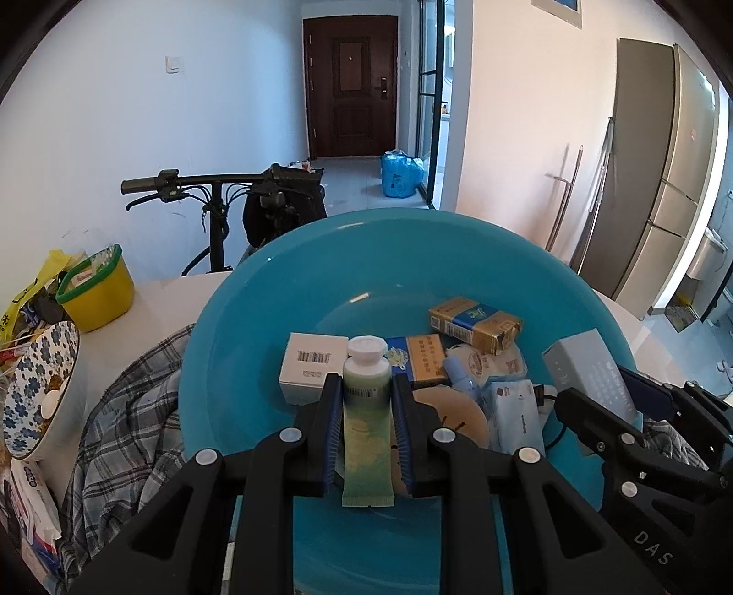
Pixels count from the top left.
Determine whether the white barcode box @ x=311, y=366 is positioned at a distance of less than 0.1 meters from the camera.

no

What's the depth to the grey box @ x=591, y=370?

0.109 meters

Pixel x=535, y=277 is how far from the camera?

0.248 meters

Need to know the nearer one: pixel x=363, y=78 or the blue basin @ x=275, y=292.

the blue basin @ x=275, y=292

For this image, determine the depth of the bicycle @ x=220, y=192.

0.546 meters

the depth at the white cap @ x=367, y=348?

0.115 meters

